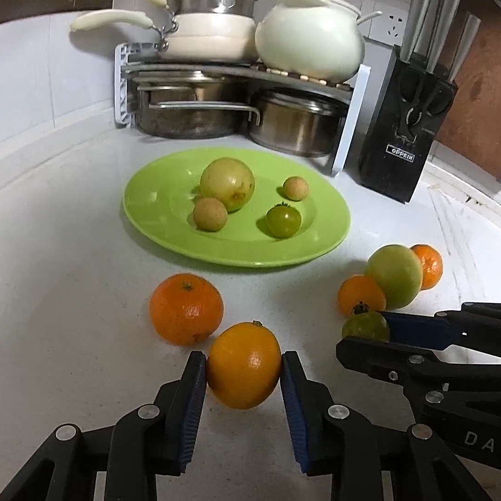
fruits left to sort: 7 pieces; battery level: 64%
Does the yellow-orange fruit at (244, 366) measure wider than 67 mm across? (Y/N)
N
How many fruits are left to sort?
7 pieces
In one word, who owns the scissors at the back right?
Unknown
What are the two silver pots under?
A metal shelf rack
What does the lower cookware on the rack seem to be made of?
Shiny metal, likely stainless steel
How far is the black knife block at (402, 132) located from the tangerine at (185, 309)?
362 mm
